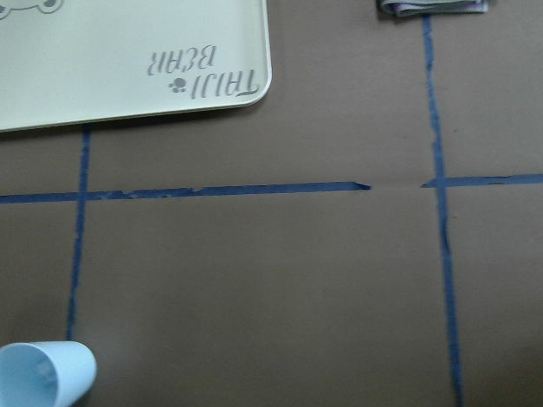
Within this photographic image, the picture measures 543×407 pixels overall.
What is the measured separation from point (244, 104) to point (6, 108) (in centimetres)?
28.9

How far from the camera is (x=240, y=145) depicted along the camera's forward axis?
0.451m

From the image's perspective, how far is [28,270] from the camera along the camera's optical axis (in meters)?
0.441

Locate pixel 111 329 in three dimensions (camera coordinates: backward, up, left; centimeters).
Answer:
(-42.3, -13.3, 16.9)

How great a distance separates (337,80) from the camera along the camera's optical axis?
0.457 meters

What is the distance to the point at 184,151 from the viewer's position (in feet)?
1.489

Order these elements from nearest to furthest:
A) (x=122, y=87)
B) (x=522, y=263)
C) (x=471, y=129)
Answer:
(x=522, y=263), (x=471, y=129), (x=122, y=87)

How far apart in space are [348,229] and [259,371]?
0.171 metres

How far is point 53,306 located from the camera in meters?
0.431

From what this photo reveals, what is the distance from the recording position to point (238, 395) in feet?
1.319

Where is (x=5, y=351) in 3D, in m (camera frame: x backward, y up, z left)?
(-0.344, -0.127, 0.229)

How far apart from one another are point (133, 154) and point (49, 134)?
0.107 meters

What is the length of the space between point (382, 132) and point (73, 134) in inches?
13.97

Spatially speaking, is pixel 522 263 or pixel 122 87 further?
pixel 122 87

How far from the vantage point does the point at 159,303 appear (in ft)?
1.392

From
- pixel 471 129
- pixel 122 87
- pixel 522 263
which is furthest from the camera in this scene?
pixel 122 87

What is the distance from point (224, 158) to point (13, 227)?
0.251 m

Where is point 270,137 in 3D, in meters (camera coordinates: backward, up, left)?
(-0.450, 0.075, 0.001)

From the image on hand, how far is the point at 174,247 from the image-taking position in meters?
0.434

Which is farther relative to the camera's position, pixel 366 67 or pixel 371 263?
pixel 366 67

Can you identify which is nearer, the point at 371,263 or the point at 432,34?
the point at 371,263

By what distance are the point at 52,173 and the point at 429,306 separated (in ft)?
1.435

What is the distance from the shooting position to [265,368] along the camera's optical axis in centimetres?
40.5
